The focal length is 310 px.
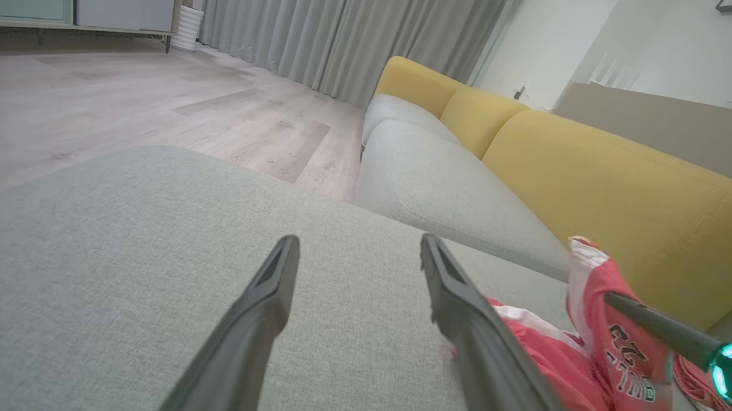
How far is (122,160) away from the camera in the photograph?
38.3 cm

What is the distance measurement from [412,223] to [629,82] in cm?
179.5

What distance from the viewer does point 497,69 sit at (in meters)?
2.833

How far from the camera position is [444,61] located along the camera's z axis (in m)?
3.524

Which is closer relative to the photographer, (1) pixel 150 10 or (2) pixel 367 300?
(2) pixel 367 300

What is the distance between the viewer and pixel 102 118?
1.173m

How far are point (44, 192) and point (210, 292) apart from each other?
0.214 meters

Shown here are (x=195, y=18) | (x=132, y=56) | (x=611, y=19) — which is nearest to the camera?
(x=611, y=19)

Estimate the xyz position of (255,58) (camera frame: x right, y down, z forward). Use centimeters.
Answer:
(-128.1, -171.4, 355.8)

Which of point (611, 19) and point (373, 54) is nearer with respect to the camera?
point (611, 19)

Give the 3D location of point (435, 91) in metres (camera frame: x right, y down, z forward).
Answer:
(0.613, -1.012, 2.758)

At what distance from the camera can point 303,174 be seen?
1.452 metres

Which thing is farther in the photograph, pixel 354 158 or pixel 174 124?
pixel 354 158

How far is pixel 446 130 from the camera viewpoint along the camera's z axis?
2012mm

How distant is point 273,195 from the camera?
16.88 inches

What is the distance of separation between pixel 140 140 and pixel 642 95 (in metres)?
2.023

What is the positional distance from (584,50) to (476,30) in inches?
77.76

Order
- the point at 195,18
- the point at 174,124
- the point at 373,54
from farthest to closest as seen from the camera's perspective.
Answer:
the point at 373,54 > the point at 195,18 > the point at 174,124

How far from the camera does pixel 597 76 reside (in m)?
1.661

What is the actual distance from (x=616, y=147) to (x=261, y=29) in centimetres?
363.3

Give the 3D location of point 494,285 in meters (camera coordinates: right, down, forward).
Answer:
(0.176, 0.111, 0.417)

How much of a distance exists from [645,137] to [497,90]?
64.99 inches

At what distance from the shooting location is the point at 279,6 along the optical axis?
333.5cm
